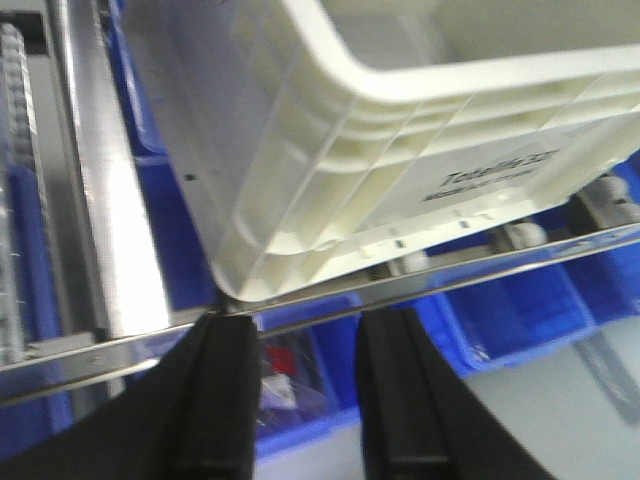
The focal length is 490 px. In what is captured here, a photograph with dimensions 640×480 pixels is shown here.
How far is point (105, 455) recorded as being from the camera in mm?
65

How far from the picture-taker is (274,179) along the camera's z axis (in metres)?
0.228

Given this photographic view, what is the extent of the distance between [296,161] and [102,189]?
0.184 m

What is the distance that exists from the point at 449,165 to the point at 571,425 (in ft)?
4.254

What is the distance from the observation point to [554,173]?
0.398 meters

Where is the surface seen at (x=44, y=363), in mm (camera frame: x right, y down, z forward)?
(-154, 85, 293)

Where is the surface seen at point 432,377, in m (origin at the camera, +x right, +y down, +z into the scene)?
(0.022, 0.028, 0.089)

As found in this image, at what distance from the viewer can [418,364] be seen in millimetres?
93

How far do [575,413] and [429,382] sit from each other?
4.814 ft

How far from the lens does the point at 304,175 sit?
20.2 centimetres

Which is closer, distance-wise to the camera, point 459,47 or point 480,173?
point 480,173

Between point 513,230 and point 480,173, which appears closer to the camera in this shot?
point 480,173

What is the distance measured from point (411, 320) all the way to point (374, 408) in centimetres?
2.5

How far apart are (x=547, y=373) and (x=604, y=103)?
4.174 ft

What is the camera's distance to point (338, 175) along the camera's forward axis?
21.6 cm

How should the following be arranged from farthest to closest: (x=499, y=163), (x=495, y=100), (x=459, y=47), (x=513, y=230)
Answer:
1. (x=459, y=47)
2. (x=513, y=230)
3. (x=499, y=163)
4. (x=495, y=100)

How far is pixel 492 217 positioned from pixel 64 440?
0.391m

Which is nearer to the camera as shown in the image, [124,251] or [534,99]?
[534,99]

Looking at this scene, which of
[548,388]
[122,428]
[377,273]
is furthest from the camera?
[548,388]

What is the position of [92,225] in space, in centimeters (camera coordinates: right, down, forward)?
(-13.8, 0.4, 32.0)

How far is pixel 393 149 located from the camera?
0.211 meters

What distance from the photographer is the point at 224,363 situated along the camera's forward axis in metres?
0.092

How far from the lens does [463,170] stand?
302mm
